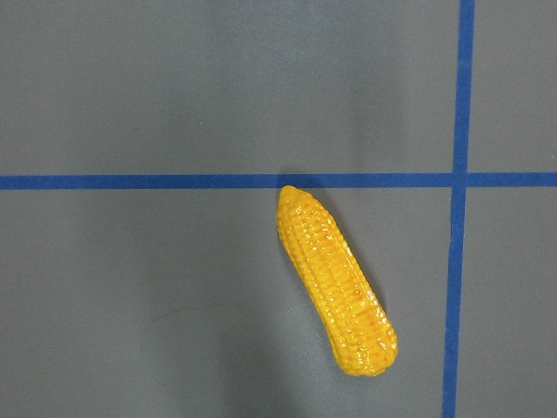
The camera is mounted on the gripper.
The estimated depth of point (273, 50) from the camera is 0.270 metres.
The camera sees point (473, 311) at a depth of 0.290 metres.
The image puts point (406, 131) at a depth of 0.275 metres.
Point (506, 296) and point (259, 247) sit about 0.180 metres from each other.
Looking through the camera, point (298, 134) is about 0.276 metres away.
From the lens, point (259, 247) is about 0.286 metres away.
